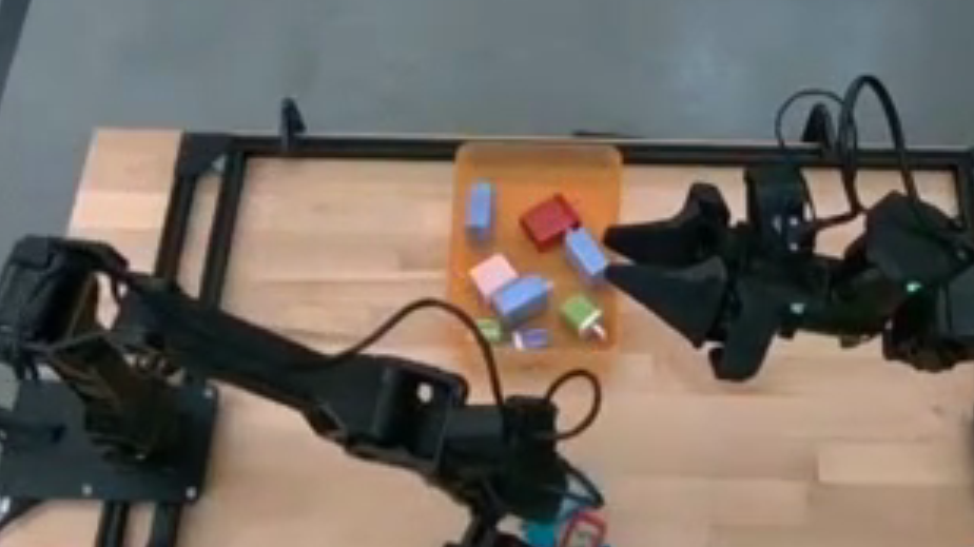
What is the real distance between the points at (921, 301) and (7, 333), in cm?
61.6
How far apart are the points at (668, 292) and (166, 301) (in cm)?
33.9
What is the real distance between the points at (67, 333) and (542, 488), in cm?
37.8
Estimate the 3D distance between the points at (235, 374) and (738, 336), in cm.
34.9
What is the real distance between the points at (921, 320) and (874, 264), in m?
0.067
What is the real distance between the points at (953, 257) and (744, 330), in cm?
14.4
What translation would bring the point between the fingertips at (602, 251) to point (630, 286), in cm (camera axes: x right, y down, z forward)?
1.8, 2.5, -2.4
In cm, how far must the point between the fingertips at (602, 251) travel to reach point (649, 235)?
4.7
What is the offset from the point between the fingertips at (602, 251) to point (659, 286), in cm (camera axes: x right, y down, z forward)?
3.7, 2.5, -2.8
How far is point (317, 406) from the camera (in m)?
0.738
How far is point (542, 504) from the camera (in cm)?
83.4
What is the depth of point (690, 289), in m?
0.668
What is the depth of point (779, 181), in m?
0.663
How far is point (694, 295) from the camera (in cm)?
67.1
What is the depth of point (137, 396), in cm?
89.0
